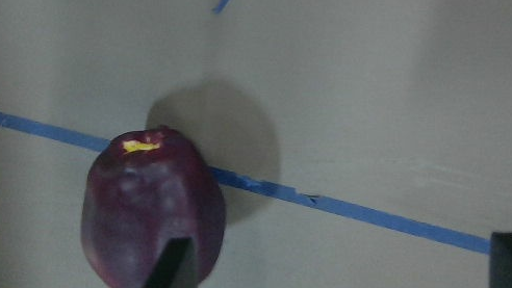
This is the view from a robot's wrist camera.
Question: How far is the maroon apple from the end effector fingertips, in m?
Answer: 0.129

